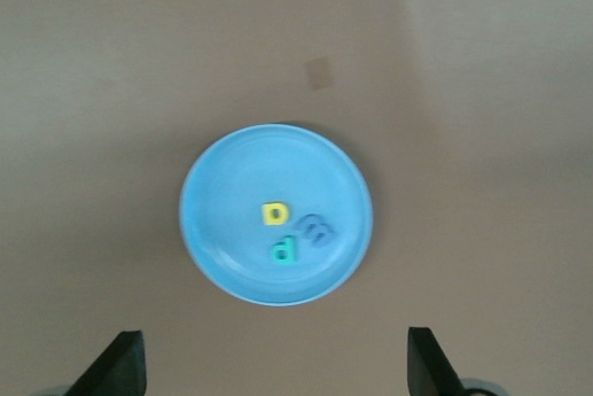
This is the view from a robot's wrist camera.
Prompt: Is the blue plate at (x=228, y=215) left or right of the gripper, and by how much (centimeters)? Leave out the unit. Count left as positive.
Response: 7.4

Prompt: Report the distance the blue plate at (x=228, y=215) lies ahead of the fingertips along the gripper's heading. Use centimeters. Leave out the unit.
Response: 31.7

